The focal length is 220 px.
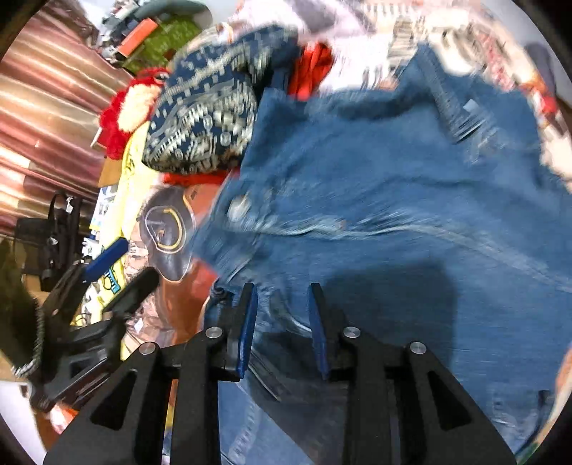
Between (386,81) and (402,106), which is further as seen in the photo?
(386,81)

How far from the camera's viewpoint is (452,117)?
120 millimetres

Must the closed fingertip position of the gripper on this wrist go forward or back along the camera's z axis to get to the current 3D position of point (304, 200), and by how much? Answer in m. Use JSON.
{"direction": "forward", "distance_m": 0.028}

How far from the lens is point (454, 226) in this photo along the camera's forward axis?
0.11 metres

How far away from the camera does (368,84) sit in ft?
0.65

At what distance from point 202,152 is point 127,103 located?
456 millimetres

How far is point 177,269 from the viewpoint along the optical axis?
0.26 m

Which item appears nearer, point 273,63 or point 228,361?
point 228,361

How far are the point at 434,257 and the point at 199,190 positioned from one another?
28.3 centimetres

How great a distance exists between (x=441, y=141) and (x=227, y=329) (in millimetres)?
198

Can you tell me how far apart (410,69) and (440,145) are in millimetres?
73

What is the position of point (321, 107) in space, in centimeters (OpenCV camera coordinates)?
(3.8, -12.0, 17.8)

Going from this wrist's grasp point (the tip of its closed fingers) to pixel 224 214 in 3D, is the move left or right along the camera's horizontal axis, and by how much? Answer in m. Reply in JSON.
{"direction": "left", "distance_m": 0.050}

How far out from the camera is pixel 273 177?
17.6cm

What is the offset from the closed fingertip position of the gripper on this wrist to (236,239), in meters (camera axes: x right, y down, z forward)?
(-0.036, -0.034, 0.046)

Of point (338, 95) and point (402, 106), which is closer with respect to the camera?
point (402, 106)

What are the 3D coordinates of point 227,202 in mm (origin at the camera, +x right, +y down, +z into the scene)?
(-46, -29, 187)

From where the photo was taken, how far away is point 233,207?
18.3 cm

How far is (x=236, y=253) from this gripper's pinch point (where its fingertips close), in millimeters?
61

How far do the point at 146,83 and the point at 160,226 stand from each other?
0.46 meters

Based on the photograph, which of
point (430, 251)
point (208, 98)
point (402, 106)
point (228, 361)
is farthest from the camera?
point (208, 98)

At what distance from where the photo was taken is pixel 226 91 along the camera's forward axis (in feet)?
0.65

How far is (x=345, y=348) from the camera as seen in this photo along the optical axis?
71 millimetres

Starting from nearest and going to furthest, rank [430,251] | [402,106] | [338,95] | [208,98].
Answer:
[430,251]
[402,106]
[338,95]
[208,98]

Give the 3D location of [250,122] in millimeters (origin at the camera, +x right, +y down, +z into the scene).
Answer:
(-31, -116, 203)

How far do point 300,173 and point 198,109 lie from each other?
0.14 meters

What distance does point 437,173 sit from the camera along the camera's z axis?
125 mm
